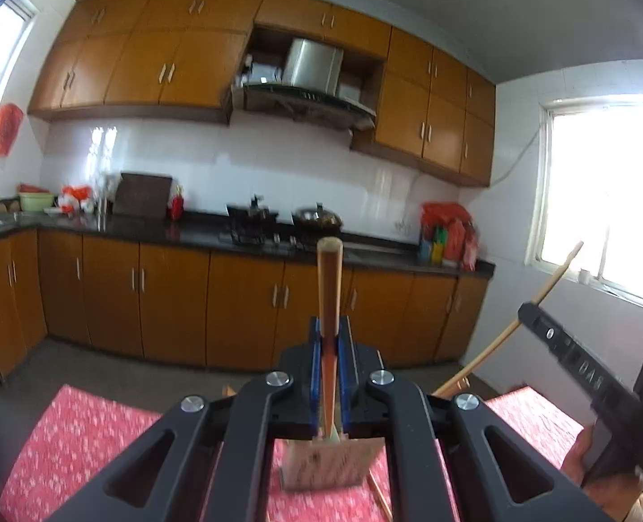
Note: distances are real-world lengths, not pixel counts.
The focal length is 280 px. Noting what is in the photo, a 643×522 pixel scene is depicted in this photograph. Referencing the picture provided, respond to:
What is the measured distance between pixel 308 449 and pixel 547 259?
203.7cm

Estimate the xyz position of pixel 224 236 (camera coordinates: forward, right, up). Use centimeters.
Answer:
(148.5, -54.6, 13.9)

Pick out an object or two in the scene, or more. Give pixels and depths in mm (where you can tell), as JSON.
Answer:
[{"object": "loose chopstick", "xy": [382, 499]}, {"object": "wooden chopstick", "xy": [328, 279]}, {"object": "red patterned tablecloth", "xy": [83, 436]}, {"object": "pale utensil holder", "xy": [330, 463], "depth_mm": 290}, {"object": "dark counter", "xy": [150, 230], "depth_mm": 1297}]

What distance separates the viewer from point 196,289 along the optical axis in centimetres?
129.6

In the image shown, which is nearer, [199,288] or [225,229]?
[199,288]

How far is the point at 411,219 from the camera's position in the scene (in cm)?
219.7

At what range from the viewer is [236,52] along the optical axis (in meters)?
1.22

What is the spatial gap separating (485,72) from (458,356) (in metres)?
2.50

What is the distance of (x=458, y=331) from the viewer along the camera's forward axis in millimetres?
1868

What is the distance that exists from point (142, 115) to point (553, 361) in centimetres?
315.5

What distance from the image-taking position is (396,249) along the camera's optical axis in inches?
86.64

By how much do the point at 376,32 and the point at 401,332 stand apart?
207.6cm

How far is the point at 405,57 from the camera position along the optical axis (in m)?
1.49

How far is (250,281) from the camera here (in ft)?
4.49

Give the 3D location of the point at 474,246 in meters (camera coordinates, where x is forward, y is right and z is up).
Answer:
(1.838, 1.142, 0.107)

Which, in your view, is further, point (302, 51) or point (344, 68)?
point (344, 68)

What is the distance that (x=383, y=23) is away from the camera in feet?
4.52

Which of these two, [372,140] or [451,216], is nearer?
[372,140]
